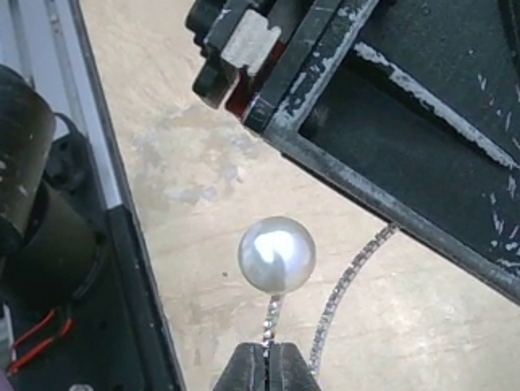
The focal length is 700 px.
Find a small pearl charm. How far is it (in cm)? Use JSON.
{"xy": [278, 256], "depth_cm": 13.6}
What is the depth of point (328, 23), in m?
0.129
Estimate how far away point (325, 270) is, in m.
0.371
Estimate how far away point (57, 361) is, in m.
0.382
